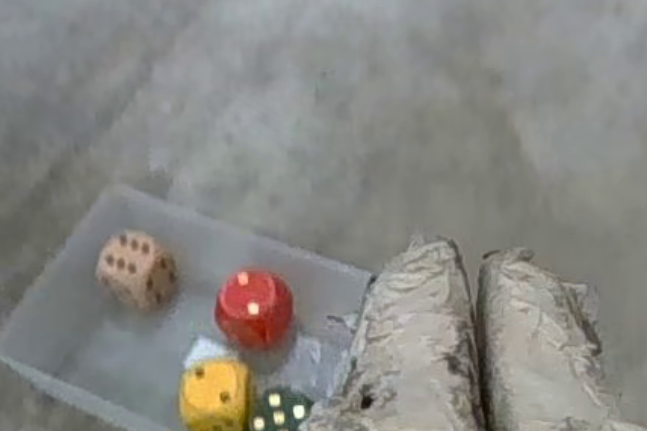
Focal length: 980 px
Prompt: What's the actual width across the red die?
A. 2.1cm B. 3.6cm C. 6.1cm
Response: C. 6.1cm

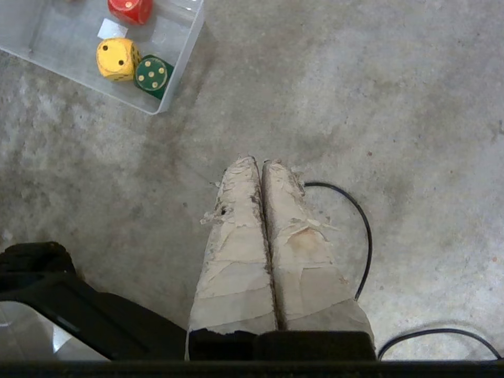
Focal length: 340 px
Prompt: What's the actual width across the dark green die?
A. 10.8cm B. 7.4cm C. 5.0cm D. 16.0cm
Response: C. 5.0cm

